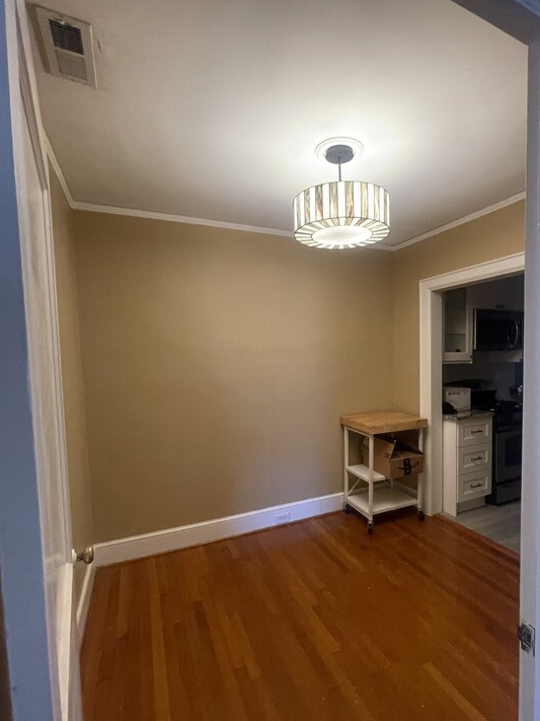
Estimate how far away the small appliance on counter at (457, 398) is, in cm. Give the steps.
Edge pixels: (442, 401), (471, 401)
True size ≈ 27.1 cm
Size in the image = 471 - 442 = 29 px
Focal length ≈ 350 px
Distance = focal length × true size / size in the image = 350 × 27.1 / 29 = 327.1 cm
